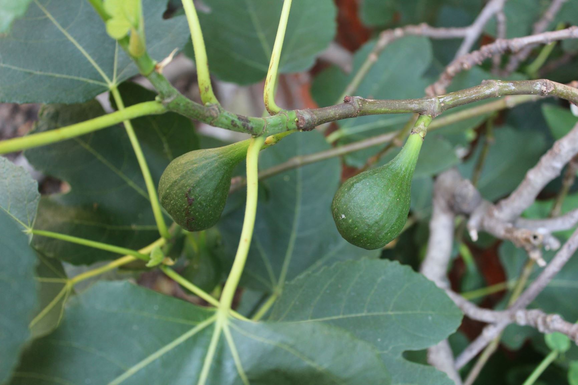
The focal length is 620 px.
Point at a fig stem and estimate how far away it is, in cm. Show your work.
Pixel: (246, 224)
Edges: (227, 311), (260, 136)
Size in the image = √((260 - 227)² + (311 - 136)²) = 178 px
Real size ≈ 7.9 cm
Depth = focal length · real size / size in the image = 620 · 7.9 / 178 = 27.5 cm
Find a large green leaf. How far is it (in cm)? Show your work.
Pixel: (103, 178)
Edges: (53, 256), (152, 93)
Size in the image = √((152 - 53)² + (256 - 93)²) = 191 px
Real size ≈ 11.1 cm
Depth = focal length · real size / size in the image = 620 · 11.1 / 191 = 36.0 cm
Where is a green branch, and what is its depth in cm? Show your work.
Pixel: (353, 107)
Edges: (171, 109), (575, 92)
Size in the image = √((575 - 171)² + (109 - 92)²) = 404 px
Real size ≈ 17.0 cm
Depth = focal length · real size / size in the image = 620 · 17.0 / 404 = 26.1 cm
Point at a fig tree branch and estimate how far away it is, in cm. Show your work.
Pixel: (385, 137)
Edges: (233, 183), (536, 97)
Size in the image = √((536 - 233)² + (183 - 97)²) = 315 px
Real size ≈ 20.3 cm
Depth = focal length · real size / size in the image = 620 · 20.3 / 315 = 40.0 cm
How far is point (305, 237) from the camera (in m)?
0.413
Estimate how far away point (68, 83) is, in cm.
32.1
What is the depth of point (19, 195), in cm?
29.5
